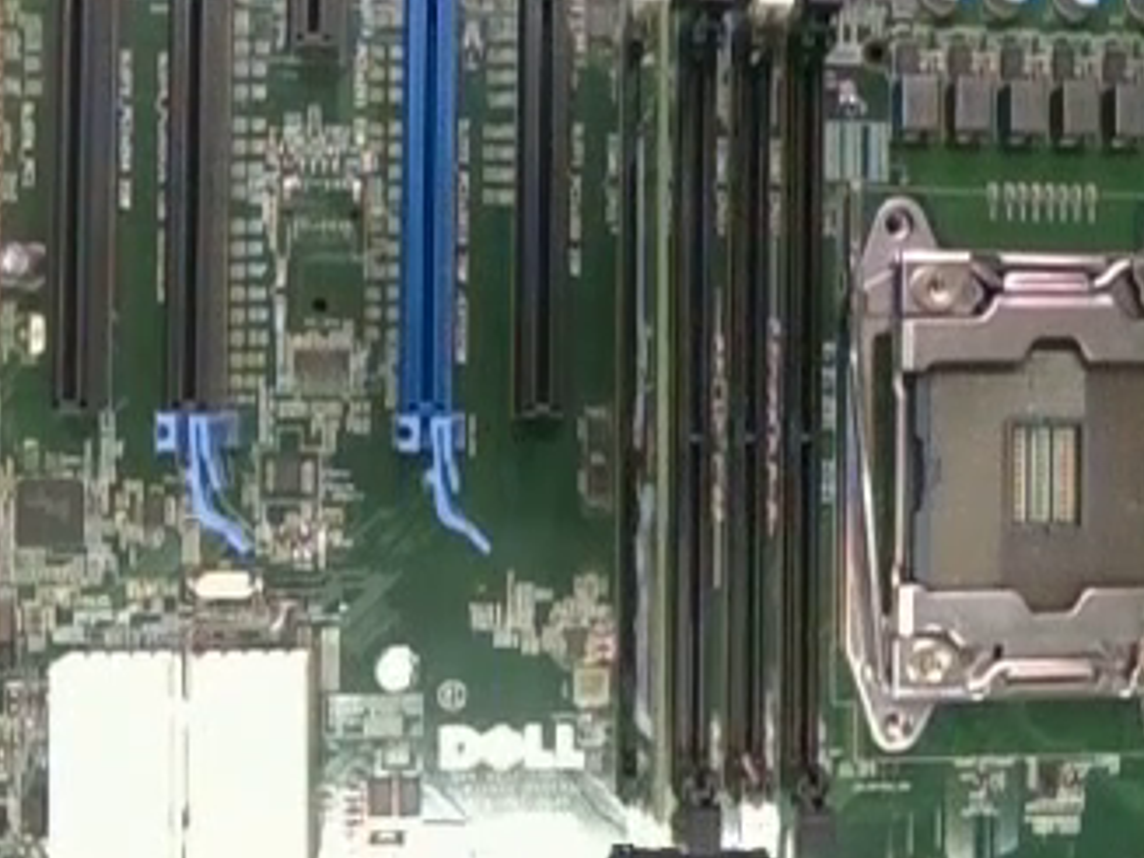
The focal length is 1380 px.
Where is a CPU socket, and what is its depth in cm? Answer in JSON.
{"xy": [1047, 527], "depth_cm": 26.1}
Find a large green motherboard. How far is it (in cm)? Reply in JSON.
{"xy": [449, 737], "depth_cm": 25.3}
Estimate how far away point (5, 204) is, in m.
0.25
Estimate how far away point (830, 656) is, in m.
0.26
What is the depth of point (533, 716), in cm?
25.4
